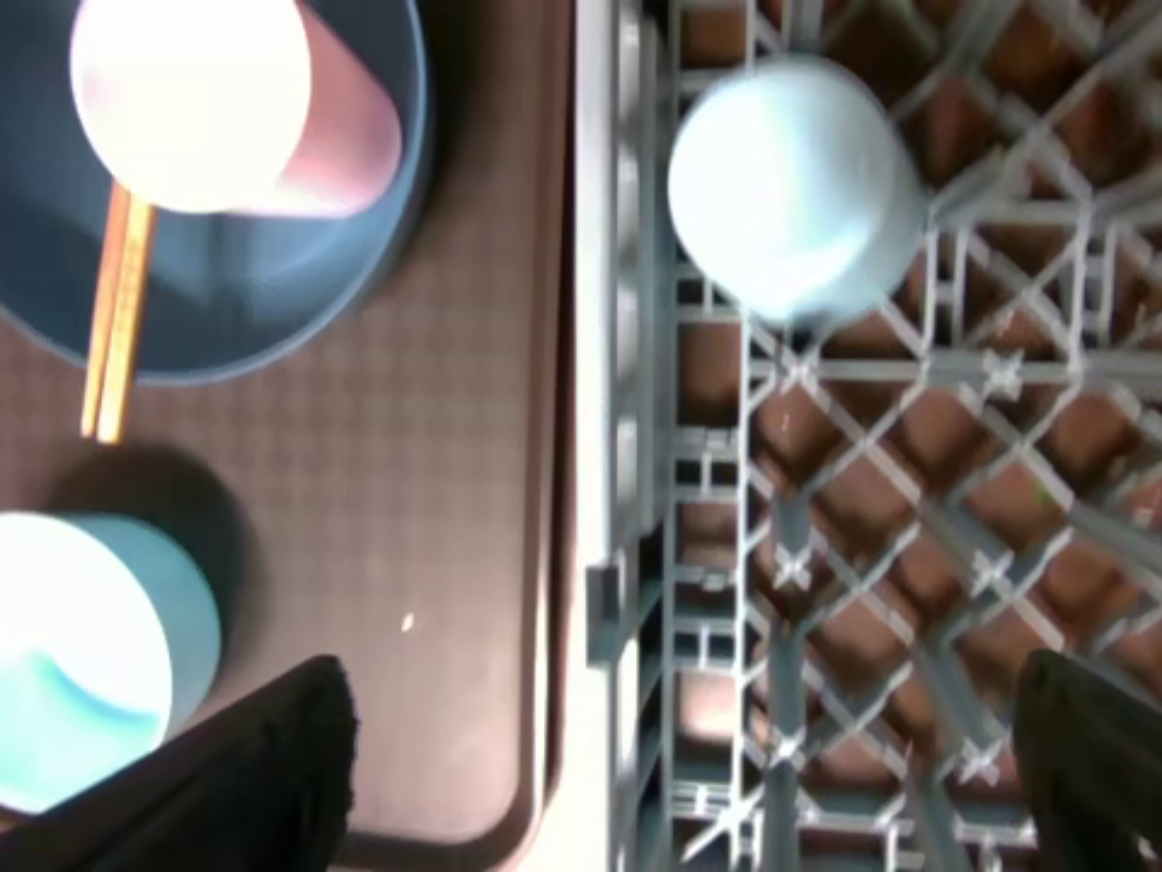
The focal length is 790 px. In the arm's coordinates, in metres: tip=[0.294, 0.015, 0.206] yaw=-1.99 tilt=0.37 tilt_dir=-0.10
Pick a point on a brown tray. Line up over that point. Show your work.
Brown tray: pixel (374, 446)
Spot straight below the gripper: (734, 486)
Error right in the image ~ -0.149 m
Error up in the image ~ 0.011 m
Image right, in the arm's axes = (cos(yaw), sin(yaw)) = (cos(-1.99), sin(-1.99)) = (-0.407, -0.913)
Image up, in the arm's axes = (-sin(yaw), cos(yaw)) = (0.913, -0.407)
Move = error right * image right + error up * image up = -0.149 * (-0.407, -0.913) + 0.011 * (0.913, -0.407) = (0.071, 0.132) m
New position = tip + move = (0.294, 0.015) + (0.071, 0.132) = (0.365, 0.147) m
Distance to move = sqrt(0.071**2 + 0.132**2) = 0.150 m
Lined up already (within 0.02 m)? 0.150 >= 0.02, so no
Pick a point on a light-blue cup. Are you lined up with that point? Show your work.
Light-blue cup: pixel (56, 614)
Spot straight below the gripper: (734, 486)
Error right in the image ~ -0.301 m
Error up in the image ~ -0.065 m
Image right, in the arm's axes = (cos(yaw), sin(yaw)) = (cos(-1.99), sin(-1.99)) = (-0.407, -0.913)
Image up, in the arm's axes = (-sin(yaw), cos(yaw)) = (0.913, -0.407)
Move = error right * image right + error up * image up = -0.301 * (-0.407, -0.913) + (-0.065) * (0.913, -0.407) = (0.063, 0.301) m
New position = tip + move = (0.294, 0.015) + (0.063, 0.301) = (0.357, 0.316) m
Distance to move = sqrt(0.063**2 + 0.301**2) = 0.308 m
Lined up (within 0.02 m)? 0.308 >= 0.02, so no
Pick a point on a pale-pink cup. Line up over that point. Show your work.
Pale-pink cup: pixel (240, 119)
Spot straight below the gripper: (734, 486)
Error right in the image ~ -0.143 m
Error up in the image ~ 0.116 m
Image right, in the arm's axes = (cos(yaw), sin(yaw)) = (cos(-1.99), sin(-1.99)) = (-0.407, -0.913)
Image up, in the arm's axes = (-sin(yaw), cos(yaw)) = (0.913, -0.407)
Move = error right * image right + error up * image up = -0.143 * (-0.407, -0.913) + 0.116 * (0.913, -0.407) = (0.164, 0.083) m
New position = tip + move = (0.294, 0.015) + (0.164, 0.083) = (0.458, 0.098) m
Distance to move = sqrt(0.164**2 + 0.083**2) = 0.184 m
Lined up already (within 0.02 m)? 0.184 >= 0.02, so no
